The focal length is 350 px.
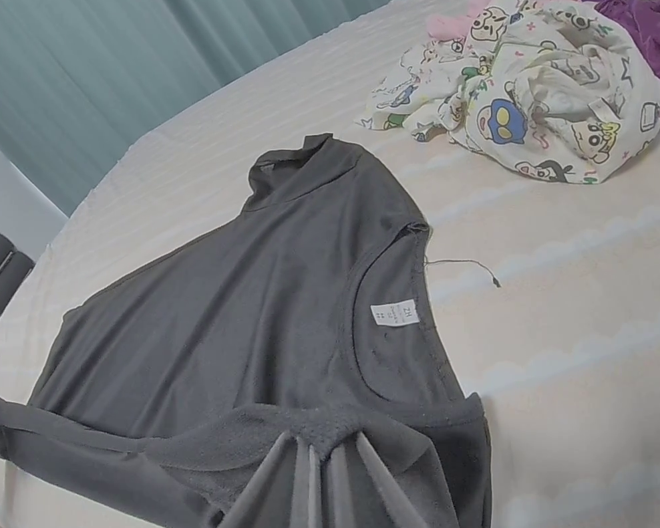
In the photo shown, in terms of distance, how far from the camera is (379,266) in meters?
0.288

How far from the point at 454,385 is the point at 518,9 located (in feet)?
1.336

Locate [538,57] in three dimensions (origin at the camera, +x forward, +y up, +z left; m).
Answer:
(0.236, 0.168, -0.175)

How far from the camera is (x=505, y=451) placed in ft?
0.543

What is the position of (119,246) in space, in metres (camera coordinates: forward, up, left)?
(0.618, 0.032, 0.419)

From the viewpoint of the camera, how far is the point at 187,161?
0.759 metres

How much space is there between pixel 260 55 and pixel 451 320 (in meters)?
1.635

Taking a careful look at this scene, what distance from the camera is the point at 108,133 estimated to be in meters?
1.756

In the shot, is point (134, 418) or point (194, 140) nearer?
point (134, 418)

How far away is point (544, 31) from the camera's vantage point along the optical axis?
0.239 metres

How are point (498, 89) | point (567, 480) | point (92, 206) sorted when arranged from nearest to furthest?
1. point (567, 480)
2. point (498, 89)
3. point (92, 206)

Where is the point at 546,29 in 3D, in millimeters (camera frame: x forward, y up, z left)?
(238, 203, -194)

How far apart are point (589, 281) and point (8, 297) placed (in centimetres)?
270.0

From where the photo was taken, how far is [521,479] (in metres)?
0.152

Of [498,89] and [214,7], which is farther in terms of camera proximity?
[214,7]

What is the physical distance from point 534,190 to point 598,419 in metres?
0.187

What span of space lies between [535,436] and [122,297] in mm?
513

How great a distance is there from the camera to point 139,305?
0.422 meters

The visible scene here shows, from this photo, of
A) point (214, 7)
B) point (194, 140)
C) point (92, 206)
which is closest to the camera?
point (194, 140)

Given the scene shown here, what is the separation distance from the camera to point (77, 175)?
1.973 metres

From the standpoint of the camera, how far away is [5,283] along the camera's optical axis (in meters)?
1.700

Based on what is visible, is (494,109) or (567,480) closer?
(567,480)

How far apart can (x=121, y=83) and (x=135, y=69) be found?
12.7 cm
